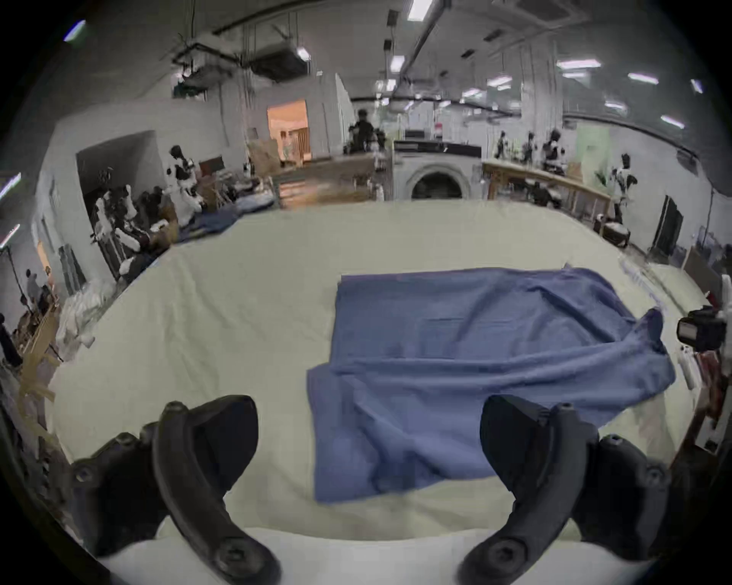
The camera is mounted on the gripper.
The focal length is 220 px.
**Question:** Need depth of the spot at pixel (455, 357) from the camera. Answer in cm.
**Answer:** ~24.5 centimeters

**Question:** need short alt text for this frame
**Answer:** Two robot grippers over a table with blue fabric

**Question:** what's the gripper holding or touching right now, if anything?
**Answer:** Neither gripper appears to be holding anything; both look open and empty.

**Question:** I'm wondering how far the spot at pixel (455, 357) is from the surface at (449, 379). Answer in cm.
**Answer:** ~3.4 centimeters

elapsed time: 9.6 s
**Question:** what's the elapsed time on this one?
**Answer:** 9.6 s

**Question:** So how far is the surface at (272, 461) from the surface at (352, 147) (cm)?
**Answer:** ~279.0 centimeters

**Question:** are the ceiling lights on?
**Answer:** Yes, they're lit.

